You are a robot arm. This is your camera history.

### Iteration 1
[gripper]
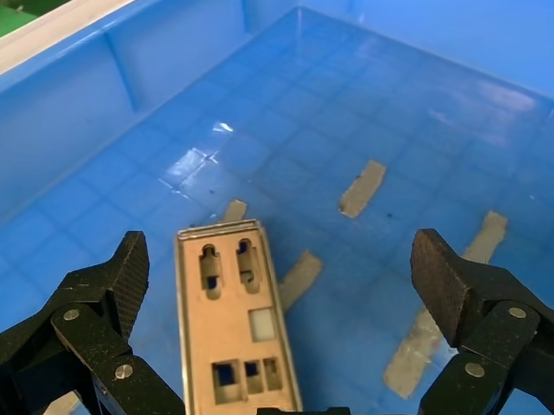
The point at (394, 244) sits 239 mm from the camera.
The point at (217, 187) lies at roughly 267 mm from the camera.
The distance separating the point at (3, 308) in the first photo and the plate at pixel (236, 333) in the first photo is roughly 134 mm.
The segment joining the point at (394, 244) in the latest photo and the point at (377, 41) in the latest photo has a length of 203 mm.

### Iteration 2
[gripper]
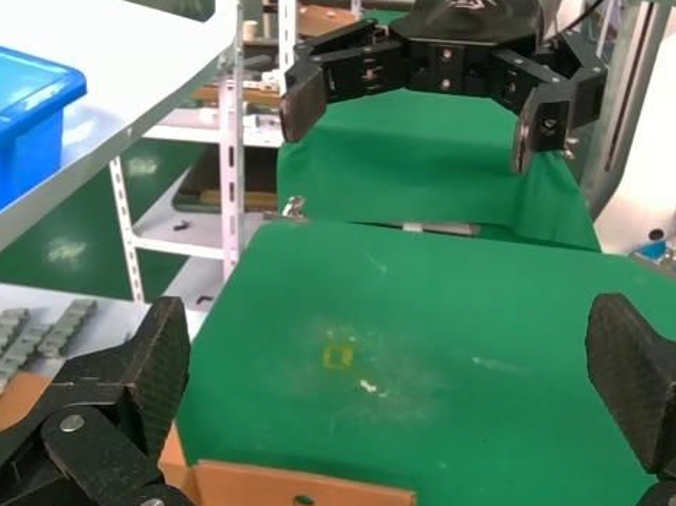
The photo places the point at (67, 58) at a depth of 563 mm.
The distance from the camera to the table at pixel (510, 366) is 677 mm.
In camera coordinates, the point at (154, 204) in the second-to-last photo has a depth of 260 mm.
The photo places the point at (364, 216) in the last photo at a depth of 1329 mm.
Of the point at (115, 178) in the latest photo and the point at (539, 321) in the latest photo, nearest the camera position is the point at (539, 321) in the latest photo.
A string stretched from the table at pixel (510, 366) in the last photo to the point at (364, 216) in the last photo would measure 695 mm.
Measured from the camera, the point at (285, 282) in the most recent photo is 787 mm away.
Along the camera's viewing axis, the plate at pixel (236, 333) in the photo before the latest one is 191 mm out.
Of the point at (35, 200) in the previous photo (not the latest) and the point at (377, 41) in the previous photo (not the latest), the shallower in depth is the point at (35, 200) in the previous photo (not the latest).
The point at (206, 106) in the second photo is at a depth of 1597 mm.
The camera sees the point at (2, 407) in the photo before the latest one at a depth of 81 mm.
